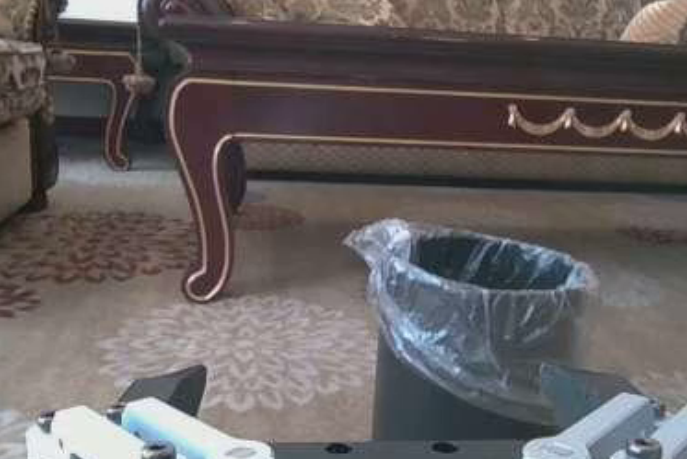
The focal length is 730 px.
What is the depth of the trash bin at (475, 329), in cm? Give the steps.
True span ≈ 19.9 cm
Opposite edges: (380, 329), (579, 329)
Apparent span = 579 - 380 = 199 px
Depth = focal length * true span / apparent span = 730 * 19.9 / 199 = 73.0 cm
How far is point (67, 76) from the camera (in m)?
2.388
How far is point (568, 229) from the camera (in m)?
2.053
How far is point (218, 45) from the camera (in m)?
1.233
